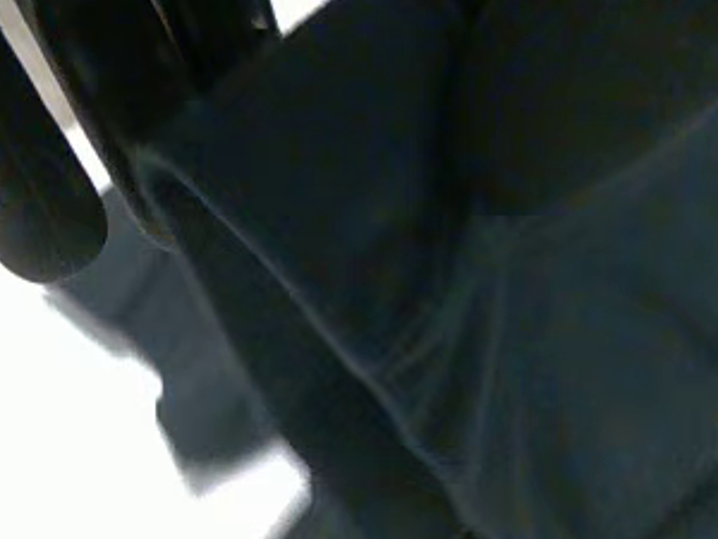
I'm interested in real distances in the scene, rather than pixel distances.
Any idea how far point <92, 358> is from point <178, 437>? A rough figure will do.
Answer:
Around 10 cm
Given point <27, 446> and point <252, 518>, return the one farther from the camera.
Answer:
Point <27, 446>
Point <92, 358> — depth? A rough figure will do.
Answer:
Around 43 cm
Tell me the distance from the camera to point <8, 477>. A rough figure will do.
Answer:
Around 39 cm
What distance is point <178, 437> from the camera at? A rough figure will do.
Answer:
Around 36 cm
Q: distance between point <27, 446> and point <252, 518>? A rough figure will do.
Answer:
Around 14 cm
